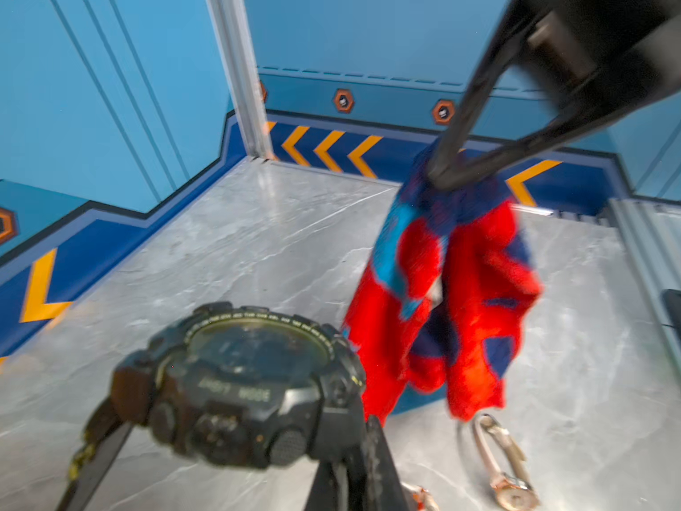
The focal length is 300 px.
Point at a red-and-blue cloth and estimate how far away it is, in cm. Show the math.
Pixel: (451, 236)
Edge pixels: (365, 270), (521, 320)
Size in the image = sqrt((521 - 365)^2 + (320 - 270)^2) = 164 px
Real size: about 9.4 cm
Distance = focal length * real size / size in the image = 300 * 9.4 / 164 = 17.2 cm
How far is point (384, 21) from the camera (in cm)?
49.3
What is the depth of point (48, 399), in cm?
31.1
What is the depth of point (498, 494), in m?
0.242
